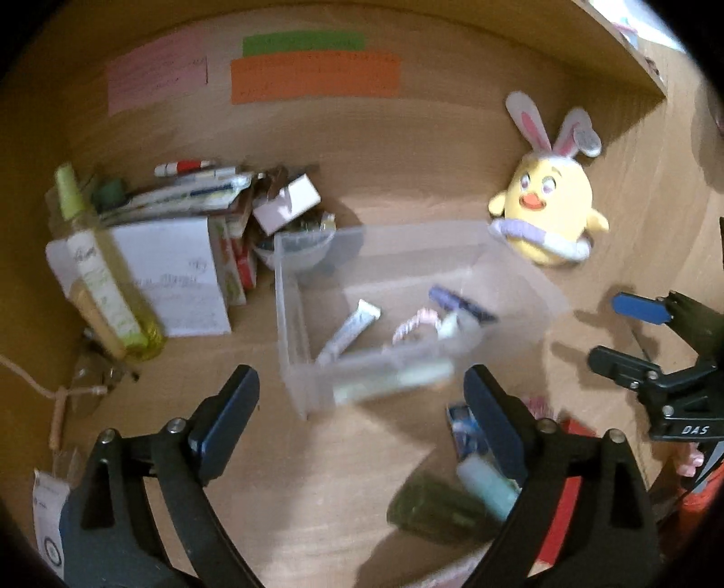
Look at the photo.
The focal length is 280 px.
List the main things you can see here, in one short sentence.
There's a clear plastic bin with a few small items in it, a yellow plush with bunny ears, a tall bottle of yellow liquid, a stack of papers and books, sticky notes on the wood panel, a dark green cylindrical object, a light blue item, a red flat object and black gripper parts.
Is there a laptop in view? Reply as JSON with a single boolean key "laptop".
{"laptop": false}
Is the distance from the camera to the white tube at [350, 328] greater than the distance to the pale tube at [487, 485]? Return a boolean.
true
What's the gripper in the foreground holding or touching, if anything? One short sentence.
It doesn't appear to be holding anything; its jaws are open.
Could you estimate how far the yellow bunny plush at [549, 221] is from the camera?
The yellow bunny plush at [549, 221] sits about 31.8 centimeters away.
